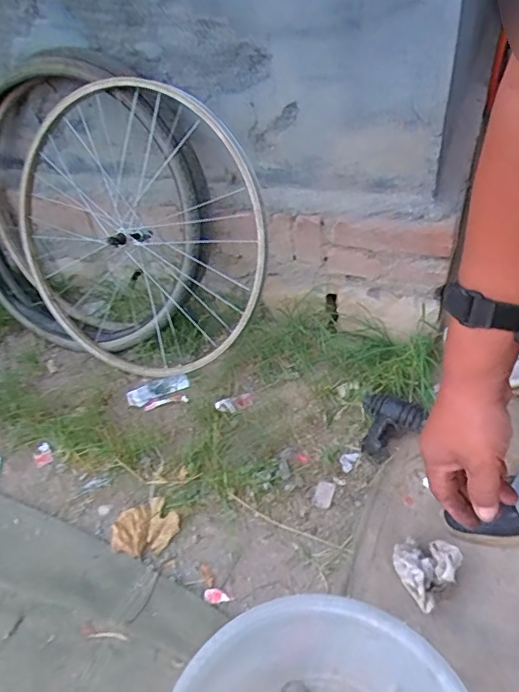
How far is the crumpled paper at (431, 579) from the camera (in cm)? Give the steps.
Opposite edges: (429, 543), (429, 613)
Actual span ≈ 10.2 cm
Apparent span = 613 − 543 = 70 px
Focal length ≈ 530 px
Depth = focal length × actual span ÷ apparent span = 530 × 10.2 ÷ 70 = 77.2 cm
